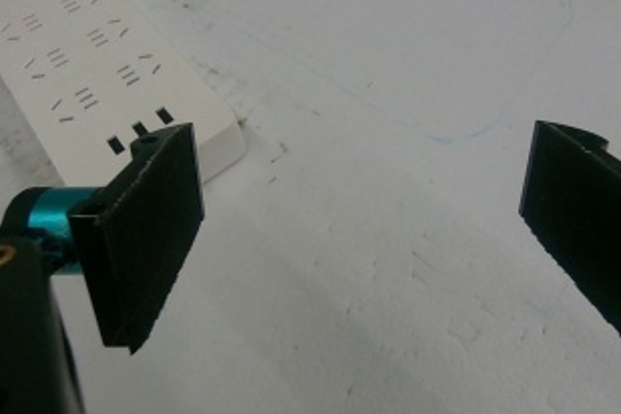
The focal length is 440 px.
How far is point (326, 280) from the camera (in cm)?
20.7
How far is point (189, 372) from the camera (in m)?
0.19
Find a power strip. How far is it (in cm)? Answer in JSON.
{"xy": [93, 73], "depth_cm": 24.6}
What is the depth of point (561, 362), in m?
0.18
